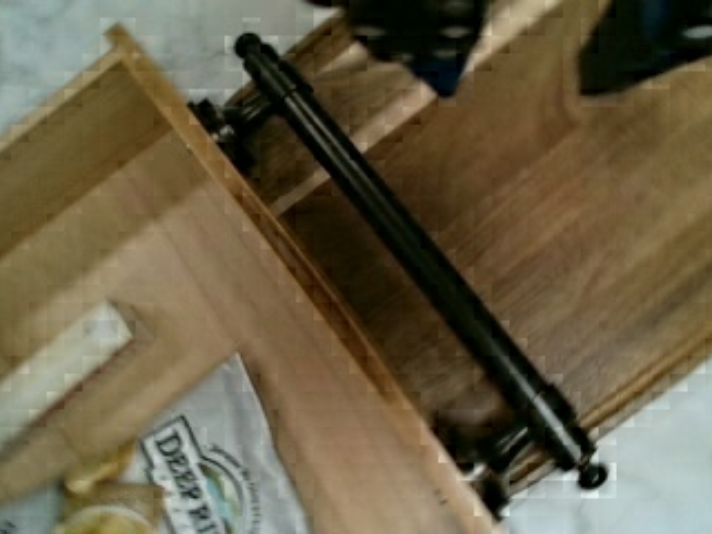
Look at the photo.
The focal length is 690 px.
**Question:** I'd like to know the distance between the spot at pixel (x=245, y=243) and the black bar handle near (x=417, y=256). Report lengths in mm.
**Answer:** around 127 millimeters

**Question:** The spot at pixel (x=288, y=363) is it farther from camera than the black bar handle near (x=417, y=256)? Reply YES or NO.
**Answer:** YES

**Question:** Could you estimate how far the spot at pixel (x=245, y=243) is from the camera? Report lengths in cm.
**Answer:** around 43.2 centimeters

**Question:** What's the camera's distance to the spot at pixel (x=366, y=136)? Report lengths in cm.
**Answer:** around 44.6 centimeters

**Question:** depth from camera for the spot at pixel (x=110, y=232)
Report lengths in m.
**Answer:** around 0.447 meters

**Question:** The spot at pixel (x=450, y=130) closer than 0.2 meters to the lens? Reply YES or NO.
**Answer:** NO

